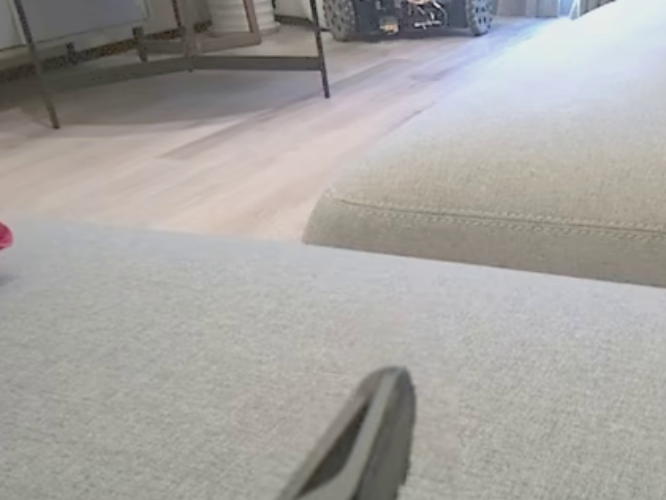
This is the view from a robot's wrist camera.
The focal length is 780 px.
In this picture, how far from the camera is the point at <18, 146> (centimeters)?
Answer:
223 cm
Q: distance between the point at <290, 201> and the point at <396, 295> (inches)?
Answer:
51 in
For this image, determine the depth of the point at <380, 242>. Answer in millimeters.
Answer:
597 mm
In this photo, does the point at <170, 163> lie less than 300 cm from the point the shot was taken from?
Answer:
yes
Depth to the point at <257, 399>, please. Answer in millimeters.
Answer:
282 mm
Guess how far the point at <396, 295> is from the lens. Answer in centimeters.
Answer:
35 cm
